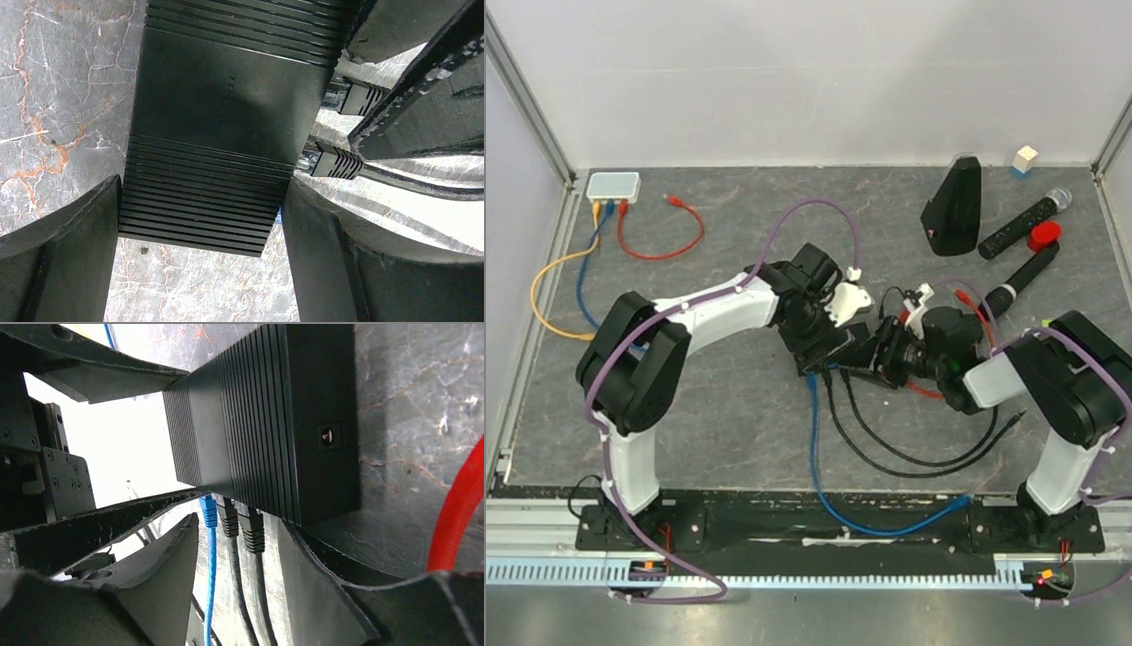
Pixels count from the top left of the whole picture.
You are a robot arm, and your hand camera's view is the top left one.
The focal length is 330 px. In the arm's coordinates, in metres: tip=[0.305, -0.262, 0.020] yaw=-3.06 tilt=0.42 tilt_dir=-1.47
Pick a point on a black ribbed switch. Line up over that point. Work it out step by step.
Black ribbed switch: at (222, 109)
Where the gripper would land: (202, 181)
Offset right in the picture ~ 0.007 m
Offset up in the picture ~ 0.042 m
Picture right, in the arm's axes = (cos(yaw), sin(yaw)) = (cos(-3.06), sin(-3.06)) = (-0.997, -0.082)
Picture up, in the arm's axes = (-sin(yaw), cos(yaw)) = (0.082, -0.997)
Move = offset right * picture right + offset up * picture up = 0.007 * (-0.997, -0.082) + 0.042 * (0.082, -0.997) = (-0.004, -0.042) m
Goal = tip + move = (0.305, -0.262) + (-0.004, -0.042) = (0.301, -0.304) m
Distance to move = sqrt((-0.004)**2 + (-0.042)**2) = 0.042 m
Already lined up (within 0.02 m)? 0.042 >= 0.02, so no
